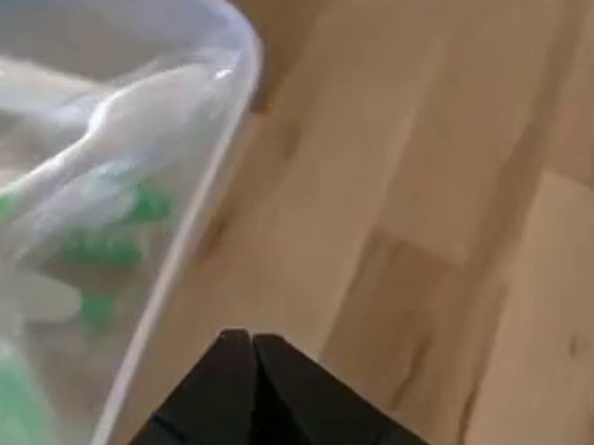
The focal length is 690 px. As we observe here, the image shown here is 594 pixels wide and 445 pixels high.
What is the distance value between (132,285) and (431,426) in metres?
0.088

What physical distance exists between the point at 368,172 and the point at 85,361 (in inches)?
4.10

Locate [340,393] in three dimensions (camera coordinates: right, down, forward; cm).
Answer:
(0.5, 2.0, 8.3)

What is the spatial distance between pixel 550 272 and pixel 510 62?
0.081m

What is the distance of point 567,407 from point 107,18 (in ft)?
0.586

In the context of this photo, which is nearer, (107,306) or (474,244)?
(107,306)

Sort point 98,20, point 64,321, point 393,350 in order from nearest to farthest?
1. point 64,321
2. point 393,350
3. point 98,20

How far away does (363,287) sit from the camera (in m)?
0.201

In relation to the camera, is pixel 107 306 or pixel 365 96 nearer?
pixel 107 306

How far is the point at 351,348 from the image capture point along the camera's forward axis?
19.1 centimetres

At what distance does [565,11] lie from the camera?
27.9 centimetres

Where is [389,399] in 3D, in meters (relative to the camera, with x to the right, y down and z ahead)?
(0.024, 0.047, 0.187)

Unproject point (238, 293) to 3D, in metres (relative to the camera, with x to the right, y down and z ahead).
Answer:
(-0.016, 0.020, 0.189)

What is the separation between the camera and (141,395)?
0.169m

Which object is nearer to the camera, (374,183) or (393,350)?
(393,350)

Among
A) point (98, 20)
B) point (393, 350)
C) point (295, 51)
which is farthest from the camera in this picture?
point (295, 51)

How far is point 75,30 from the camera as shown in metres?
0.212

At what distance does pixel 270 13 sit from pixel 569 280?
12.9 cm

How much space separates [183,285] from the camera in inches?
7.31

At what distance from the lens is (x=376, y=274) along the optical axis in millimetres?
204

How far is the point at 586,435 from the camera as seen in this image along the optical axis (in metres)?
0.198

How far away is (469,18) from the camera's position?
264mm

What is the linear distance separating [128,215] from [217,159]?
0.033 metres
